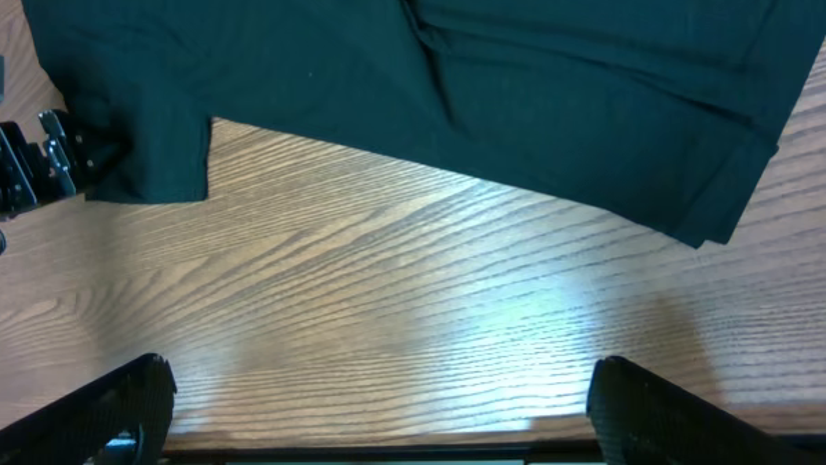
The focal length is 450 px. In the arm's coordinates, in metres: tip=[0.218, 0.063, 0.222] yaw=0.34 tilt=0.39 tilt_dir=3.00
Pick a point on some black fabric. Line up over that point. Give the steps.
Black fabric: pixel (592, 86)
Spot straight below the gripper: (500, 187)
Gap right in the picture: about 0.051 m
Gap up in the picture: about 0.066 m
Picture right, in the arm's axes = (cos(yaw), sin(yaw)) = (cos(0.34), sin(0.34)) = (0.943, 0.333)
Picture up, in the arm's axes = (-sin(yaw), cos(yaw)) = (-0.333, 0.943)
Move = gap right * picture right + gap up * picture up = 0.051 * (0.943, 0.333) + 0.066 * (-0.333, 0.943) = (0.026, 0.079) m
Goal = tip + move = (0.218, 0.063) + (0.026, 0.079) = (0.244, 0.142) m
Length of the move = sqrt(0.026^2 + 0.079^2) = 0.083 m
Lined up before the move (within 0.02 m)? 0.083 >= 0.02, so no
